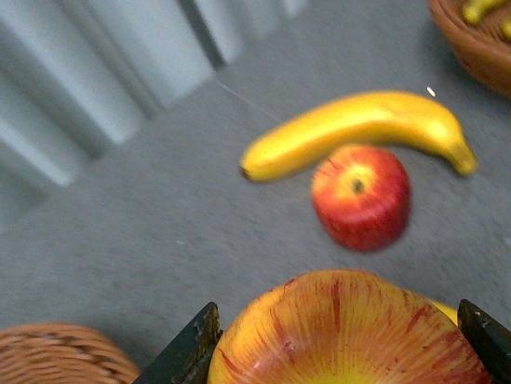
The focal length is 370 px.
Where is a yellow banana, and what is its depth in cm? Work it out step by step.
Pixel: (389, 116)
Endpoints: (261, 137), (463, 131)
Apparent span = √((463 − 261)² + (137 − 131)²) = 202 px
Real span ≈ 16.4 cm
Depth = focal length × real span ÷ apparent span = 370 × 16.4 ÷ 202 = 30.0 cm
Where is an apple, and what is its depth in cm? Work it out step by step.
Pixel: (340, 358)
Endpoints: (212, 358), (478, 358)
Apparent span = 478 − 212 = 266 px
Real span ≈ 5.4 cm
Depth = focal length × real span ÷ apparent span = 370 × 5.4 ÷ 266 = 7.5 cm
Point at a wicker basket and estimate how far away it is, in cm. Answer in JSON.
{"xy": [60, 368], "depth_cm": 22.8}
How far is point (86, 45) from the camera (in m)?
0.388
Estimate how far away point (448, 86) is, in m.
0.344
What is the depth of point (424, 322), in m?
0.073
